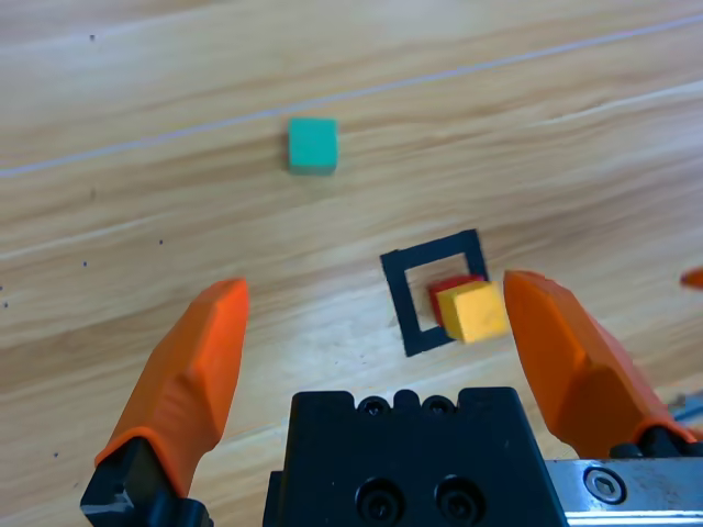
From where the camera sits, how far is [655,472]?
0.067 meters

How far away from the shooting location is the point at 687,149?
18.26 inches

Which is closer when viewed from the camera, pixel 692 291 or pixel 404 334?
pixel 404 334

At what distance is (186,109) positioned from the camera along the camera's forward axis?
0.384m

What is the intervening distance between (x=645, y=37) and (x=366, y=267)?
0.385 m

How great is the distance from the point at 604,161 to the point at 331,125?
0.295 metres

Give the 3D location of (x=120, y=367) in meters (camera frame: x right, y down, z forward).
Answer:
(-0.204, 0.089, 0.381)

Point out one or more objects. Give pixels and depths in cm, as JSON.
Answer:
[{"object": "green block", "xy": [313, 144], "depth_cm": 36.2}]

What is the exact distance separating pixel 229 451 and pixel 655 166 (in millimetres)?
524

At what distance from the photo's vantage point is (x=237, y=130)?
0.392m

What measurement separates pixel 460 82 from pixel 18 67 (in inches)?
15.54

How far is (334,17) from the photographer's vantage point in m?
0.401

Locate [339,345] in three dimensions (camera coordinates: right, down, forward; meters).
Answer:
(-0.010, 0.074, 0.411)

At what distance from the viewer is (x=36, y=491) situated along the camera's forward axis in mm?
372

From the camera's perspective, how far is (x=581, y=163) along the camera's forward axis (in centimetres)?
44.5

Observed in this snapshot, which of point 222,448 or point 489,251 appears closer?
point 222,448

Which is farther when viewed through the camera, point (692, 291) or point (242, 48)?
point (692, 291)

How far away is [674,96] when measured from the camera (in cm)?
46.0
